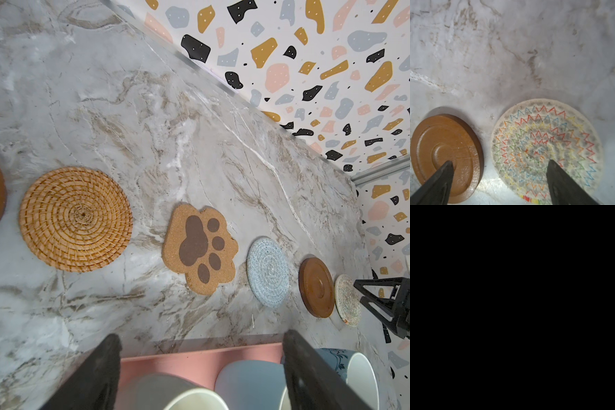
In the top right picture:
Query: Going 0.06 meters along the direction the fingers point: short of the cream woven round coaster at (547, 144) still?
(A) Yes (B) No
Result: B
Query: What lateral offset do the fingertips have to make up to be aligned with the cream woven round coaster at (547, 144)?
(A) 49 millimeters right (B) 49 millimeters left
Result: A
